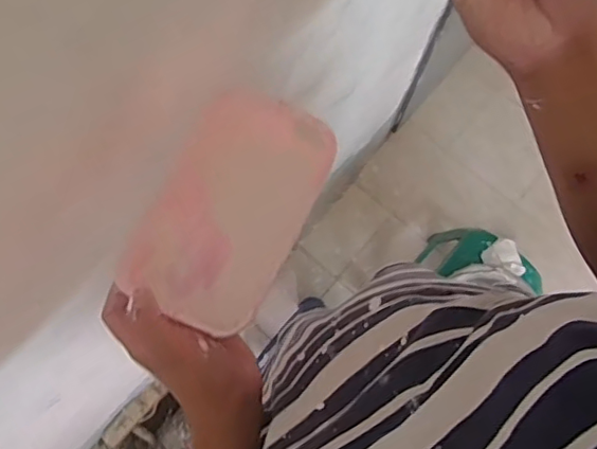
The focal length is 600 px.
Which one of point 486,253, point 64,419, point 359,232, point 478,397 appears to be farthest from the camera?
point 359,232

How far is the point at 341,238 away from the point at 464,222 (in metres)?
0.519

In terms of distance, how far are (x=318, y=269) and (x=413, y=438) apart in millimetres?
1745

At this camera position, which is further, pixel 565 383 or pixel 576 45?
pixel 576 45

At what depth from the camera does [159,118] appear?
48.0 centimetres

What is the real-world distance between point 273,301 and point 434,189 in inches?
29.28

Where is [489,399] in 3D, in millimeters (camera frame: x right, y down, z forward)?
(88, 80, 274)

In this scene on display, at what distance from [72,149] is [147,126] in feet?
0.198

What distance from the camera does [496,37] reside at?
1.048ft

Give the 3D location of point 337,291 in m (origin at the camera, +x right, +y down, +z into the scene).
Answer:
(0.134, 0.232, 2.066)

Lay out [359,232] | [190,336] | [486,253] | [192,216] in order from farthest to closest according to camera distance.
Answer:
[359,232], [486,253], [192,216], [190,336]

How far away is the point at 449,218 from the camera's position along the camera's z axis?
2.199m

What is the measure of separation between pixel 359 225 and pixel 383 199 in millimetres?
206

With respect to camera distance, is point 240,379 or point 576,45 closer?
point 576,45

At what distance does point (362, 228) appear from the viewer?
6.592ft

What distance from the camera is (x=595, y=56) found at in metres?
0.323

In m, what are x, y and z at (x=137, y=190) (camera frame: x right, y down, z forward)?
(-0.131, -0.028, 0.484)

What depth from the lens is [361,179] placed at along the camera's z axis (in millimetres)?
2137

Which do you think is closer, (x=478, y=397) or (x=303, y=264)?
(x=478, y=397)

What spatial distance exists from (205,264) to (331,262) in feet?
5.087

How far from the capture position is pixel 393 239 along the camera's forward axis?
79.82 inches

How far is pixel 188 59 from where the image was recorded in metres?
0.474

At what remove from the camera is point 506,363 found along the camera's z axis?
281 mm
